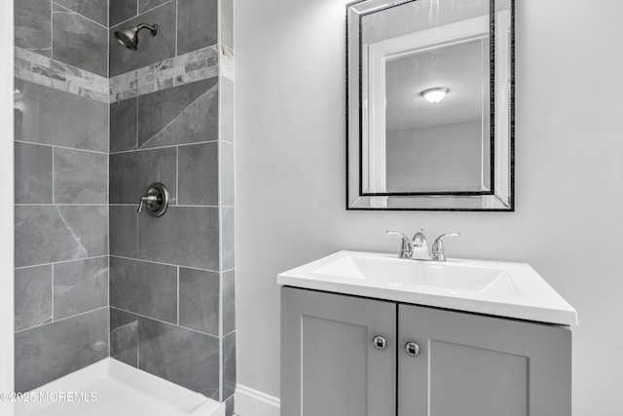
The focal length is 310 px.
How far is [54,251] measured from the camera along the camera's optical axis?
1.62 metres

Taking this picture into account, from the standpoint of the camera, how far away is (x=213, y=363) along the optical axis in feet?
4.91

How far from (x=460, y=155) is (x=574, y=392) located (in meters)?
0.85

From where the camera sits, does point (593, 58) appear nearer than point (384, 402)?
No

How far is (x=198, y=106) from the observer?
1524 mm

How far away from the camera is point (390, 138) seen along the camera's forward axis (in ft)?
4.09

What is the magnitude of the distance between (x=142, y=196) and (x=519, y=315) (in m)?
1.75

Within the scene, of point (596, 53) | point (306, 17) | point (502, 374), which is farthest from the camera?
point (306, 17)

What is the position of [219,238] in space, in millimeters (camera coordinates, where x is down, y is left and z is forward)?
(143, 437, 1478)

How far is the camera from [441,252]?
108cm

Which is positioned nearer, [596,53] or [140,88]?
[596,53]

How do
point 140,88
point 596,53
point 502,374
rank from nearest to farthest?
point 502,374, point 596,53, point 140,88

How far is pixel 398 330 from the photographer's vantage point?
759mm

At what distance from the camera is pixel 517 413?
64cm

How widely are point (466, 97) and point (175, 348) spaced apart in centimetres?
174

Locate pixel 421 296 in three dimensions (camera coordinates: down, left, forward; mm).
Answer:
(209, -259, 734)

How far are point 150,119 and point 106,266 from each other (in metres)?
0.92

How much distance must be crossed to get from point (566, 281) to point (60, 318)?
7.46 ft

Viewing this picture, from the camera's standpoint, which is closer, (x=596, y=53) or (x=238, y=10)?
(x=596, y=53)

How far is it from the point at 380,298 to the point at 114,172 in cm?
175

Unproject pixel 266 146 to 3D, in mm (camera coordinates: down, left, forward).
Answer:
(-297, 219, 1504)

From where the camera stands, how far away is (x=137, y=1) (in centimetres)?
173

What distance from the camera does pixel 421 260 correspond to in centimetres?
109
